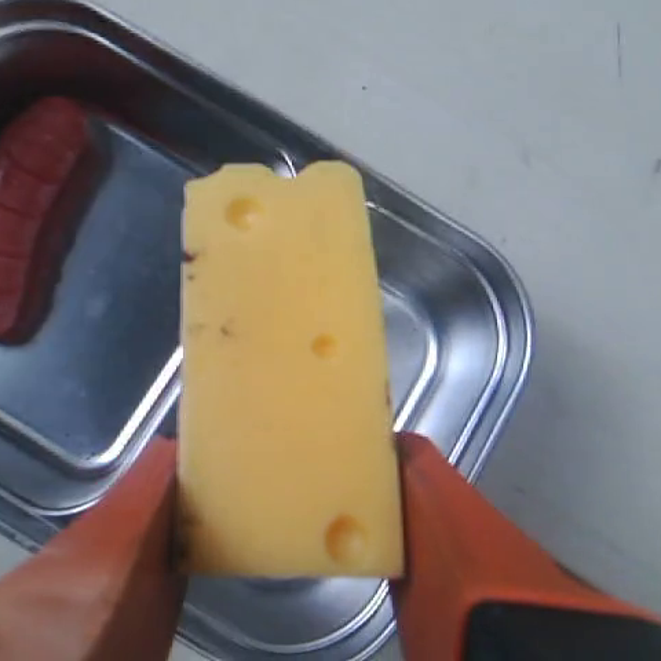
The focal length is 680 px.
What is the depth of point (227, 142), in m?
0.244
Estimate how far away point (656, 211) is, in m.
0.294
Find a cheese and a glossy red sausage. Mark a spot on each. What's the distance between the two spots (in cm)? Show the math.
Cheese: pixel (288, 460), depth: about 9.6 cm
Glossy red sausage: pixel (7, 255), depth: about 24.4 cm
Offset across the image: about 10.9 cm
Depth offset = 24.4 - 9.6 = 14.8 cm
Straight-line distance = sqrt(offset across the image^2 + depth offset^2) = sqrt(10.9^2 + 14.8^2) = 18.4 cm
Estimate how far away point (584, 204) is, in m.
0.291
